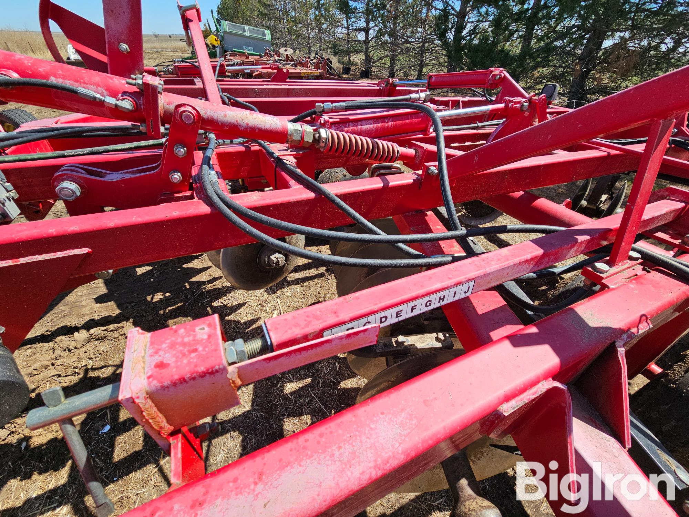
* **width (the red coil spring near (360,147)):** 6.6 cm
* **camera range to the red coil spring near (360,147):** 118.7 cm
